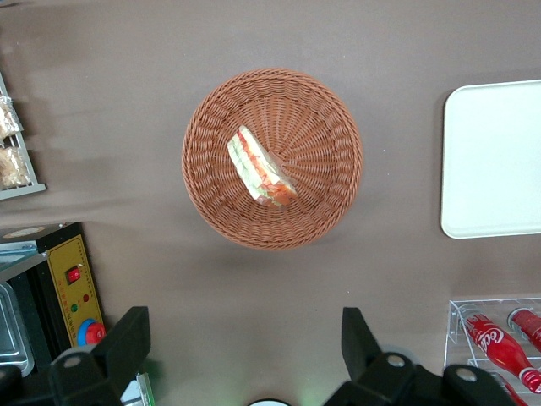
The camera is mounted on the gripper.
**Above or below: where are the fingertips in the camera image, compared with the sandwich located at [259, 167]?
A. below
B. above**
A

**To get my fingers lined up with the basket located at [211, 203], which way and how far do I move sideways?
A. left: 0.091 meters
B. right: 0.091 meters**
A

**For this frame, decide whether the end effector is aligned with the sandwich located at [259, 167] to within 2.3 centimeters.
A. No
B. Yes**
A

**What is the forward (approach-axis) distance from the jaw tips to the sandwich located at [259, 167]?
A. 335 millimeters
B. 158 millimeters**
A

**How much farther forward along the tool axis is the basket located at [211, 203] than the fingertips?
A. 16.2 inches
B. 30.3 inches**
A

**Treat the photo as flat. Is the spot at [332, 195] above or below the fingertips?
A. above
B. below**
A

